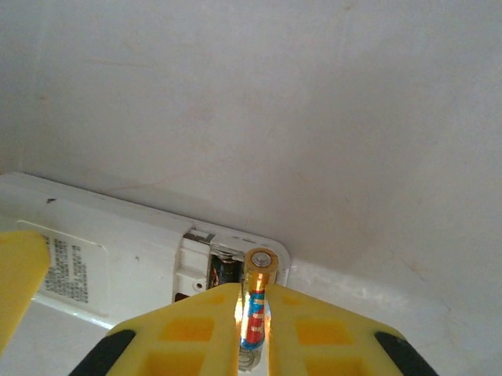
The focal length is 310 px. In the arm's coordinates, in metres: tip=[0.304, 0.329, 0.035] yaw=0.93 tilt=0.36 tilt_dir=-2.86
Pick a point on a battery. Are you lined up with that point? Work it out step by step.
Battery: pixel (260, 262)
Going straight down, the gripper lands at: (253, 298)
Error right in the picture ≈ 0.003 m
Error up in the picture ≈ 0.013 m
Picture right, in the arm's axes = (cos(yaw), sin(yaw)) = (cos(0.93), sin(0.93)) = (0.598, 0.802)
Picture up, in the arm's axes = (-sin(yaw), cos(yaw)) = (-0.802, 0.598)
Move = error right × picture right + error up × picture up = 0.003 × (0.598, 0.802) + 0.013 × (-0.802, 0.598) = (-0.009, 0.010) m
Goal = tip + move = (0.304, 0.329) + (-0.009, 0.010) = (0.295, 0.339) m
Distance to move = √((-0.009)² + 0.010²) = 0.013 m
Lined up (within 0.02 m)? 0.013 < 0.02, so yes
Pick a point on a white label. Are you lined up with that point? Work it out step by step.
White label: pixel (75, 281)
Going straight down, the gripper lands at: (253, 298)
Error right in the picture ≈ -0.070 m
Error up in the picture ≈ -0.007 m, ignoring height (the point only appears above the landing spot because of the viewpoint)
Picture right, in the arm's axes = (cos(yaw), sin(yaw)) = (cos(0.93), sin(0.93)) = (0.598, 0.802)
Picture up, in the arm's axes = (-sin(yaw), cos(yaw)) = (-0.802, 0.598)
Move = error right × picture right + error up × picture up = -0.070 × (0.598, 0.802) + (-0.007) × (-0.802, 0.598) = (-0.036, -0.060) m
Goal = tip + move = (0.304, 0.329) + (-0.036, -0.060) = (0.268, 0.269) m
Distance to move = √((-0.036)² + (-0.060)²) = 0.070 m
Lined up (within 0.02 m)? 0.070 ≥ 0.02, so no
